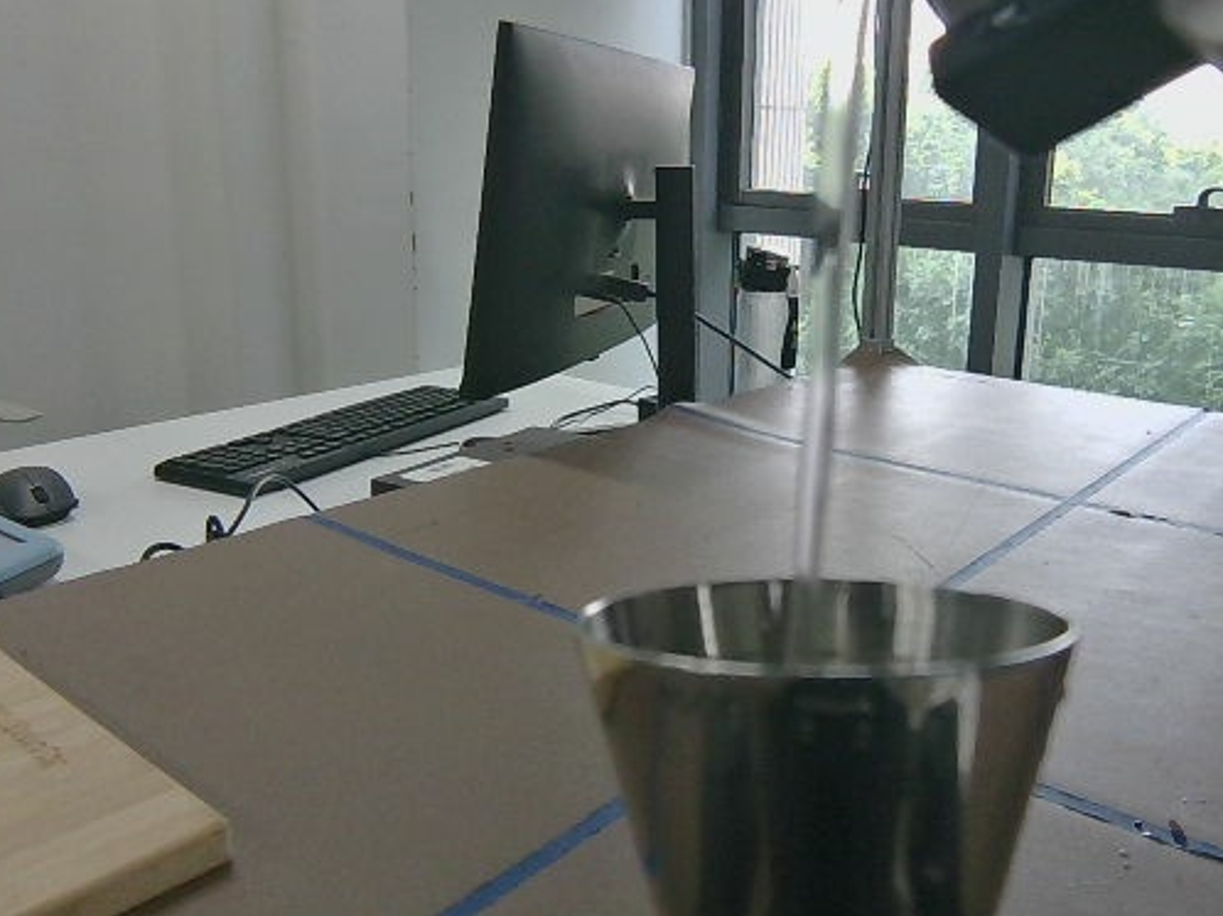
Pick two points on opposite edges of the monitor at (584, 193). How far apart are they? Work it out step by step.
Actual size ≈ 31.2 cm
Endpoints: (578, 361), (590, 42)
Apparent size = √((590 − 578)² + (361 − 42)²) = 319 px
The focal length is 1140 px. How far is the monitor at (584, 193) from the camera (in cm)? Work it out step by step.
Depth = focal length × actual size / apparent size = 1140 × 31.2 / 319 = 111.5 cm
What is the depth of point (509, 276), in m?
0.99
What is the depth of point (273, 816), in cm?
45.0
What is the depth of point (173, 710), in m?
0.53
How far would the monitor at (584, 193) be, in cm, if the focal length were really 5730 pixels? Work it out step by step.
Depth = focal length × actual size / apparent size = 5730 × 31.2 / 319 = 560.4 cm
